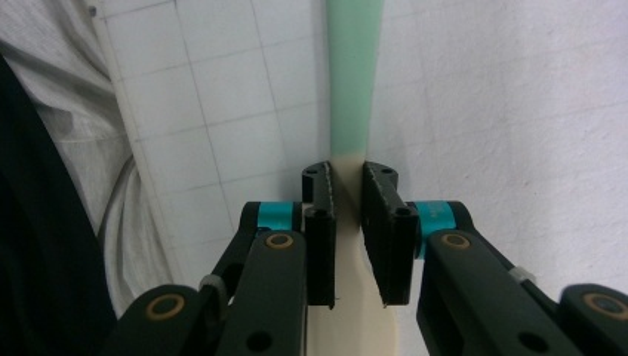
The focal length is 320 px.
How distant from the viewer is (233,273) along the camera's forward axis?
0.068 m

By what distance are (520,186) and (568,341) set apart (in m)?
0.073

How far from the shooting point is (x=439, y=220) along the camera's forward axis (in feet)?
0.247

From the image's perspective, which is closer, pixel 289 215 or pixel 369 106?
pixel 289 215

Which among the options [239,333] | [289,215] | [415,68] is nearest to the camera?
[239,333]

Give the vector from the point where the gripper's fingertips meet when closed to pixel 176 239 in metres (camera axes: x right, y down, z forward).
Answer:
(-0.057, 0.015, 0.000)

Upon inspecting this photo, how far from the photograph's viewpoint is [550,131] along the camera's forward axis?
102 millimetres

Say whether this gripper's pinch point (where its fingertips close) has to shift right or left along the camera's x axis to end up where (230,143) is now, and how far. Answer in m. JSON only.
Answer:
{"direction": "left", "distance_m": 0.036}

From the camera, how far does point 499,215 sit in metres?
0.107

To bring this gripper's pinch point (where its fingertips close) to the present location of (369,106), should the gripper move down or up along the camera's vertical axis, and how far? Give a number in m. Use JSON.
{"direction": "up", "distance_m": 0.029}

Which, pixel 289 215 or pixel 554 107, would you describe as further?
pixel 554 107

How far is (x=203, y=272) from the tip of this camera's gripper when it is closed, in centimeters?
5.5

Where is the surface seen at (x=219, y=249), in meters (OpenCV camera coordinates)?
(-0.033, 0.025, 0.113)

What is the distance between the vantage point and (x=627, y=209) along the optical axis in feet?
0.346

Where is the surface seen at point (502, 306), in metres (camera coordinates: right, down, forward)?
(0.029, 0.020, 0.049)

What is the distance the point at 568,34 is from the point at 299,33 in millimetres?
82

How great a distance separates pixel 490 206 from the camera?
0.350 feet

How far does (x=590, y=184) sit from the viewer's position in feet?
0.342

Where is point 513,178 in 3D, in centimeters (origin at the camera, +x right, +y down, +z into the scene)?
(6.5, 0.0, 10.5)

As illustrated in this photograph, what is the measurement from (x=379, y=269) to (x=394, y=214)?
0.016 meters

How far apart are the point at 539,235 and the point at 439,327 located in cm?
6.8

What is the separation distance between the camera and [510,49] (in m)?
0.098

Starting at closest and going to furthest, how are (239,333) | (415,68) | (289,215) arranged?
(239,333) → (289,215) → (415,68)

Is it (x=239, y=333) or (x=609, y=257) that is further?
(x=609, y=257)

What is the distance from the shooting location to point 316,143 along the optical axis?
0.340ft

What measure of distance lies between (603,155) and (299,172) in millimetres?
98
